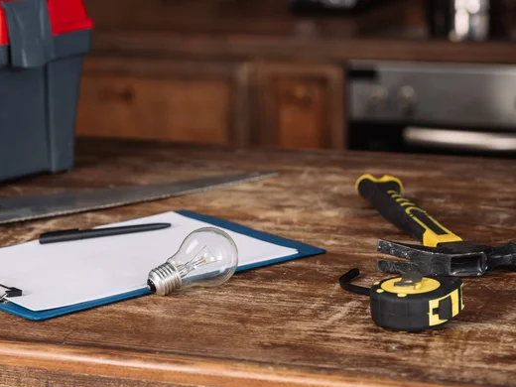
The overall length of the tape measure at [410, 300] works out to 0.12 meters.
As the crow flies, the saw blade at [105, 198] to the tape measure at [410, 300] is 0.59 meters.
